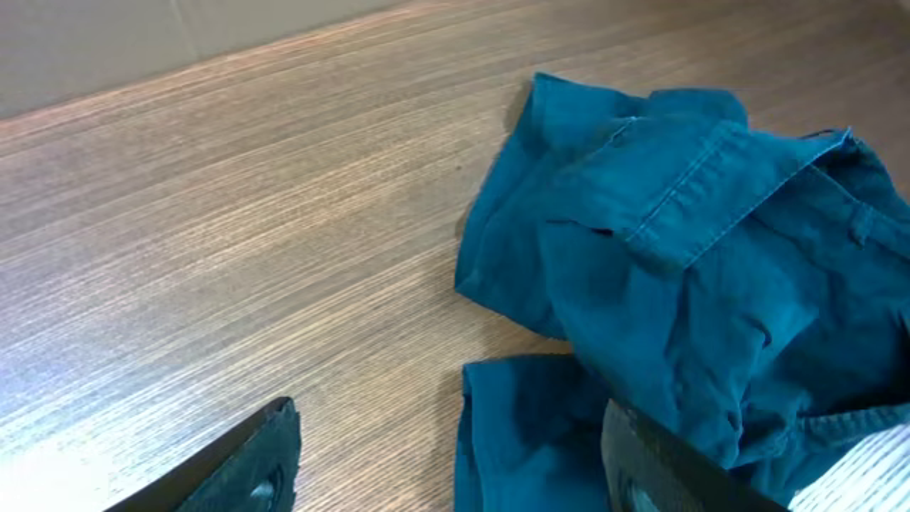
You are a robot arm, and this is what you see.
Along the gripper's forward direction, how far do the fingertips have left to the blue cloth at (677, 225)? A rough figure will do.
Estimated 0.17 meters.
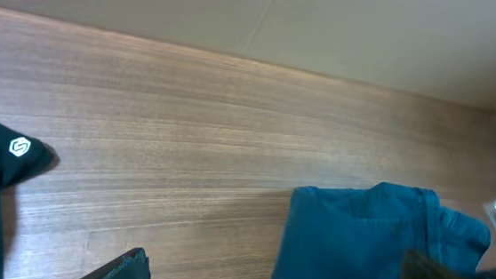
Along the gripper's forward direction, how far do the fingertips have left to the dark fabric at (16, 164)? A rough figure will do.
Estimated 0.19 meters.
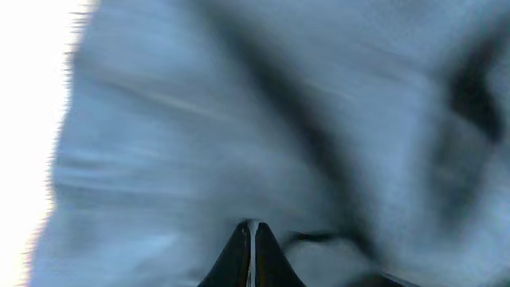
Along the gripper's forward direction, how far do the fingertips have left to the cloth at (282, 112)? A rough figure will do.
Estimated 0.05 meters.
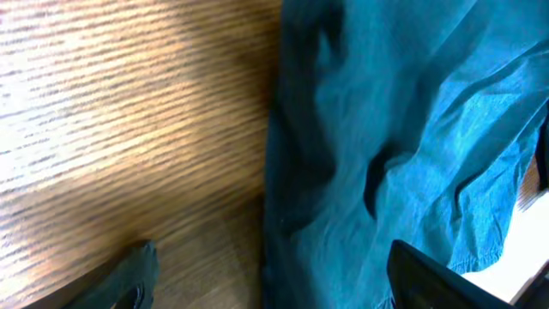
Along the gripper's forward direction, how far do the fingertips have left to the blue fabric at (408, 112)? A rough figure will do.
Estimated 0.06 meters.
